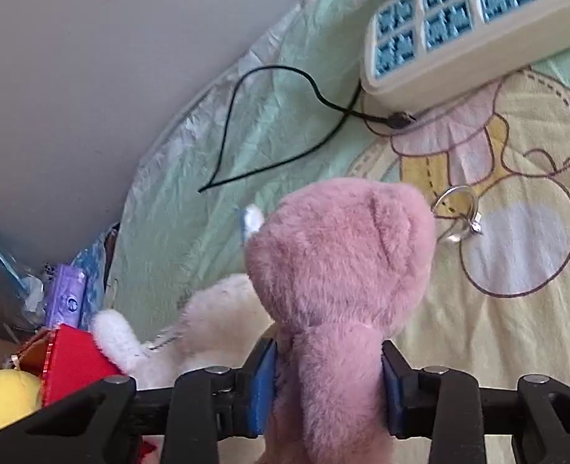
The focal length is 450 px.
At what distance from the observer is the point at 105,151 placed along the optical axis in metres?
0.757

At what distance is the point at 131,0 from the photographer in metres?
0.498

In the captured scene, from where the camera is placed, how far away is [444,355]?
0.673 feet

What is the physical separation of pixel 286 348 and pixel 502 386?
11.1cm

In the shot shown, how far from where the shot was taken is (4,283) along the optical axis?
109.9 cm

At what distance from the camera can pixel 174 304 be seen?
45.3 cm

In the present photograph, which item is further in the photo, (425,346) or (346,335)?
(425,346)

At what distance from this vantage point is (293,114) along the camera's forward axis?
0.408m

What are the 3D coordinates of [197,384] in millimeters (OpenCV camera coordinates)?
(-19, 32, 94)

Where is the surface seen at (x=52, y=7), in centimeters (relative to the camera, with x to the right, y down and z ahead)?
(-31.2, -29.2, 49.9)

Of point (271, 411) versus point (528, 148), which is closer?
point (271, 411)

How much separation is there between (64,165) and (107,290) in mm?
292

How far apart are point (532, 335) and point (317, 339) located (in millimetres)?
112

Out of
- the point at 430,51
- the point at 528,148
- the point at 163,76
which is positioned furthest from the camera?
the point at 163,76

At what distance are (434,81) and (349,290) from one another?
6.86 inches

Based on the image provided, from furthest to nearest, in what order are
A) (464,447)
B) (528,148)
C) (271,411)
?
(528,148) → (271,411) → (464,447)

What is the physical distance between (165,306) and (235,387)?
0.391 m

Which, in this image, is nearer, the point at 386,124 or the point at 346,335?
the point at 346,335

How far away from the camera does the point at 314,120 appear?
0.371m

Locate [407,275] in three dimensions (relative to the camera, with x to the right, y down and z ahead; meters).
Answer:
(0.035, 0.013, 0.131)

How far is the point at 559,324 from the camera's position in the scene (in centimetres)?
16.4

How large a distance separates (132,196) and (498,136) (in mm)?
617

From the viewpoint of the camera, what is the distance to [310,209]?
0.481 ft
